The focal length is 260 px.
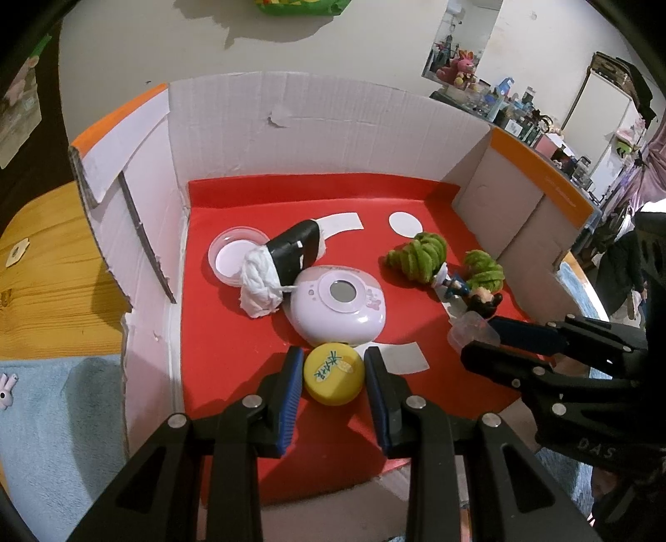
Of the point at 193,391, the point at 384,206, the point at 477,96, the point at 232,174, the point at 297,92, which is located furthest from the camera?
the point at 477,96

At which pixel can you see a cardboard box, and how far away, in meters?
[291, 138], 0.159 meters

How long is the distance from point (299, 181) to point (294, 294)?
0.106 metres

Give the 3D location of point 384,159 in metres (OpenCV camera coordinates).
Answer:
(0.044, -0.110, 0.195)

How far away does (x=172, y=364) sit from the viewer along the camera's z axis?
11.1 cm

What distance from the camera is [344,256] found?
0.180 metres

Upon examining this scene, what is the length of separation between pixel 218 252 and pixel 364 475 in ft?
0.503

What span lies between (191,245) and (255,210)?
0.058 meters

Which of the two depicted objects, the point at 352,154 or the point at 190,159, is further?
the point at 352,154

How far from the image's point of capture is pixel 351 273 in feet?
0.452

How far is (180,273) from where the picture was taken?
0.145 m

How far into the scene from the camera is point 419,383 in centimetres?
13.2

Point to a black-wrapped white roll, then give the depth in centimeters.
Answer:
(277, 267), 12.8 centimeters

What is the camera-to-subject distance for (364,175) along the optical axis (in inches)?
7.96

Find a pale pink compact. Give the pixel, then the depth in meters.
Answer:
(339, 307), 0.124 meters

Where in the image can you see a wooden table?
(46, 267)

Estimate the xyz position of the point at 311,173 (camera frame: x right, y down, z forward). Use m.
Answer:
(-0.018, -0.092, 0.188)

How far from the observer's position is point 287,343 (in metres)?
0.134

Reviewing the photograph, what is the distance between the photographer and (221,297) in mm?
142

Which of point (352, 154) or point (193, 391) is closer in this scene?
point (193, 391)

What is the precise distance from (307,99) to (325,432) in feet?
0.658

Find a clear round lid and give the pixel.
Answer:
[233, 254]

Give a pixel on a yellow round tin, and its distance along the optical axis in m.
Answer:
(333, 373), 0.113 m
